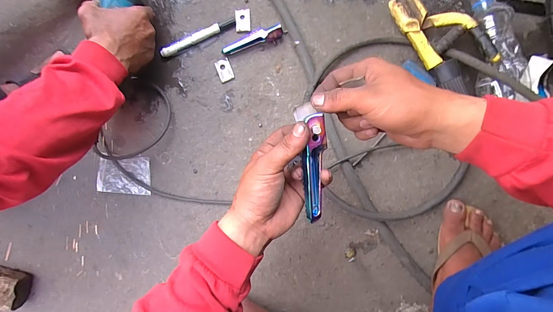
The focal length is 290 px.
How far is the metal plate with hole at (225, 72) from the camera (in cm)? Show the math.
Opposite edges: (219, 59), (228, 81)
Physical size across the view ≈ 4.1 cm
Apparent size = √((228 − 219)² + (81 − 59)²) = 24 px
Depth = focal length × physical size / apparent size = 290 × 4.1 / 24 = 49.5 cm
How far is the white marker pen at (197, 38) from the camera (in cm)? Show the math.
Opposite edges: (160, 55), (235, 20)
Physical size across the view ≈ 14.2 cm
Apparent size = √((235 − 160)² + (55 − 20)²) = 83 px
Depth = focal length × physical size / apparent size = 290 × 14.2 / 83 = 49.6 cm
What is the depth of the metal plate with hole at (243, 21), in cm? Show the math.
Opposite edges: (242, 9), (243, 32)
Physical size across the view ≈ 4.0 cm
Apparent size = √((243 − 242)² + (32 − 9)²) = 23 px
Depth = focal length × physical size / apparent size = 290 × 4.0 / 23 = 50.4 cm
